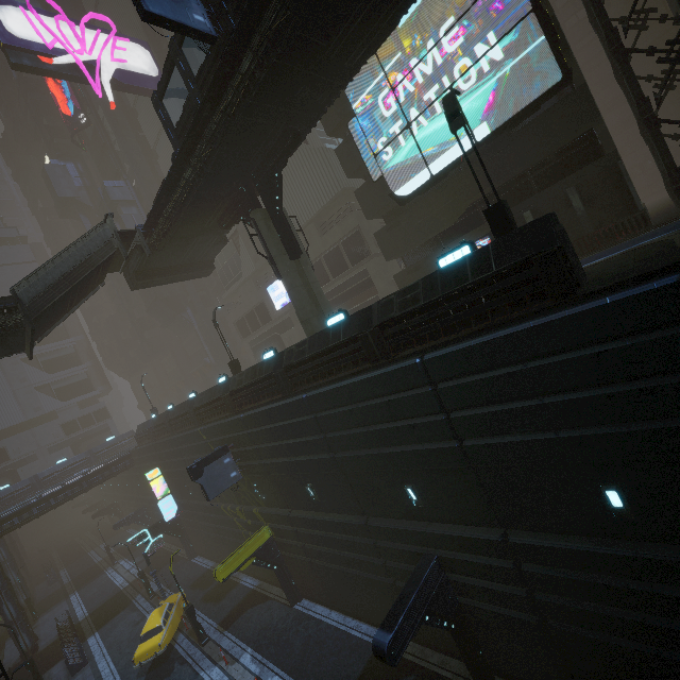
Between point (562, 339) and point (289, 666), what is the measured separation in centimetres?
1976

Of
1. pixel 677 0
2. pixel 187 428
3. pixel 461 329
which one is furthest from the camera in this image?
pixel 187 428

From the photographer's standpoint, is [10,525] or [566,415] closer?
[566,415]

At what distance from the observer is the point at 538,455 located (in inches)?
347

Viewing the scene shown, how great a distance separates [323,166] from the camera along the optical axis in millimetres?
28391

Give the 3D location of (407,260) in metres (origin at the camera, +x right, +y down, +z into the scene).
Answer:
(4.51, -5.29, 22.73)

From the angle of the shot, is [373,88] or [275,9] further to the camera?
[373,88]

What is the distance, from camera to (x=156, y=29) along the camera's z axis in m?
36.4

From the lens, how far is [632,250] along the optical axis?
10.5 meters

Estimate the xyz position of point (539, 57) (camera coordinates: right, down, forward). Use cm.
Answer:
(836, -1184, 1427)

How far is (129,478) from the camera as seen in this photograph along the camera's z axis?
4294 centimetres

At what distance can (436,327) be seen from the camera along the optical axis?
10133 mm

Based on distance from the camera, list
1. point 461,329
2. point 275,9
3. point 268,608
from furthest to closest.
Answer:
point 268,608
point 275,9
point 461,329

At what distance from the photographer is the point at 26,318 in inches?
603

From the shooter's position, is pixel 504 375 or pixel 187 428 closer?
pixel 504 375

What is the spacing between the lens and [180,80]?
120ft

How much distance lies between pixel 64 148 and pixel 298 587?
243 feet

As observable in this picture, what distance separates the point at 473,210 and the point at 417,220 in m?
3.11

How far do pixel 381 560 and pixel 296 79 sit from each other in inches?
783

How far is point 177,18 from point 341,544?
21117 mm

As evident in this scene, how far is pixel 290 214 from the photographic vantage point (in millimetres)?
32375

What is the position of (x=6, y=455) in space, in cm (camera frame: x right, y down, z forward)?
(-5860, 2028, 5981)

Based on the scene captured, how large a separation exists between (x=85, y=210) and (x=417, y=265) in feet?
212
